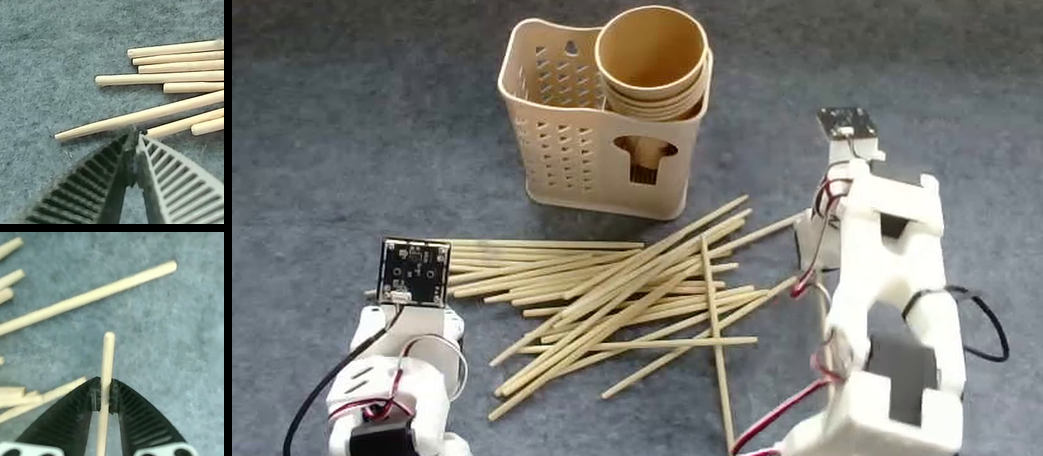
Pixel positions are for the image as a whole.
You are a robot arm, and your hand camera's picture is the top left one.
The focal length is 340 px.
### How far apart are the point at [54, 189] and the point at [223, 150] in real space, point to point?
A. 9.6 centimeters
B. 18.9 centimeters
A

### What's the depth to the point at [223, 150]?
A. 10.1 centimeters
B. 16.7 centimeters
B

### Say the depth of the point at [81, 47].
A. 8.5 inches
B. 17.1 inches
A

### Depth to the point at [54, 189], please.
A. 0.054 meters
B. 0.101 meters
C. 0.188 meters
B

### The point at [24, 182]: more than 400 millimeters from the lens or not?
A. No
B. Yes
A

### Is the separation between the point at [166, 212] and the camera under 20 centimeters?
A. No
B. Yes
B

